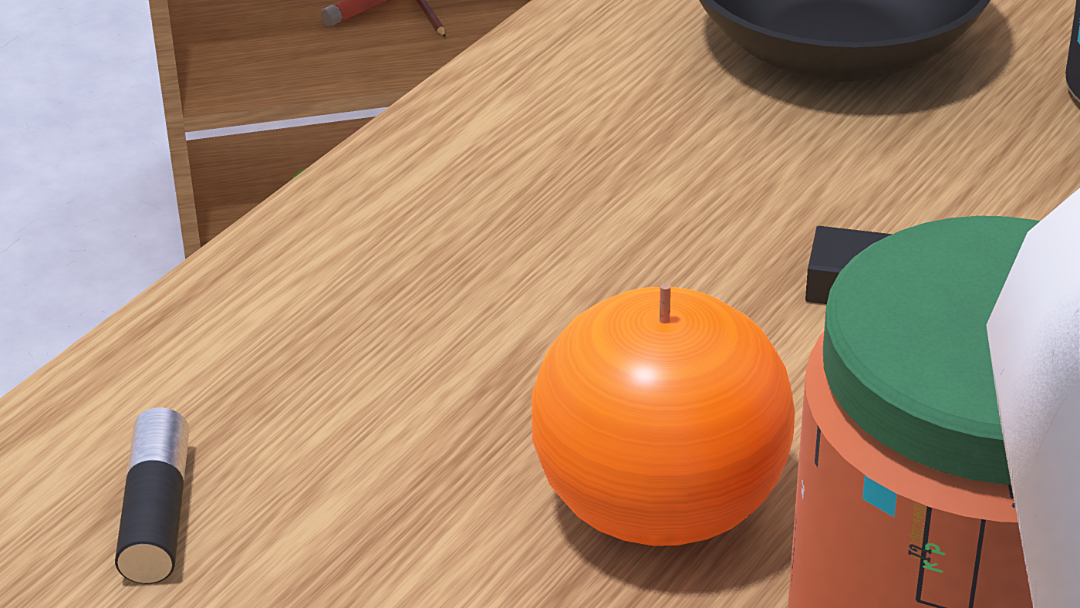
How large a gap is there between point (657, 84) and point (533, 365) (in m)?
0.148

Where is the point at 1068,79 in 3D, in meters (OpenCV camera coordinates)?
(0.167, -0.071, 0.698)

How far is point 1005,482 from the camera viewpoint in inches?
16.84

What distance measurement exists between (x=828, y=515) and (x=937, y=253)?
60mm

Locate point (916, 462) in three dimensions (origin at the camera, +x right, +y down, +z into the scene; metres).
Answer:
(0.074, 0.031, 0.436)

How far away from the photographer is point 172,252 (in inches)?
86.11

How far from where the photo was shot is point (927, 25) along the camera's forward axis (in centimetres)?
72.7

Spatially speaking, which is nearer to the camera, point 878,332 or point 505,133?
point 878,332

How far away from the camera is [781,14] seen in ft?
2.423

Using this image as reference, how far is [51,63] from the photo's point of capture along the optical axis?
247.5 centimetres

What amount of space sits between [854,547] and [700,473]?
0.204 feet

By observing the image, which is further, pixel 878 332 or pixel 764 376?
pixel 764 376

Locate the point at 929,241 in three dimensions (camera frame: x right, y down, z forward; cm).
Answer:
(8.3, -1.3, 46.9)

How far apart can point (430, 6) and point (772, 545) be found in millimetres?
1674

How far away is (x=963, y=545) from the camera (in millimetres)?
436

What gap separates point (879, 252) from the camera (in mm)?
466

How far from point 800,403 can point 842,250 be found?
0.054 m

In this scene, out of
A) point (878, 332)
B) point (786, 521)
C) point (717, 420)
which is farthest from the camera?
point (786, 521)

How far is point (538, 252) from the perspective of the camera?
641 millimetres

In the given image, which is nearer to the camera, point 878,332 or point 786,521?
point 878,332

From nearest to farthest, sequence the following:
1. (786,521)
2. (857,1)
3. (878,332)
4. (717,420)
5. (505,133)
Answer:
(878,332) → (717,420) → (786,521) → (505,133) → (857,1)

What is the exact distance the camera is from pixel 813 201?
2.162 ft

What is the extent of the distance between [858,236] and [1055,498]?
0.964 feet
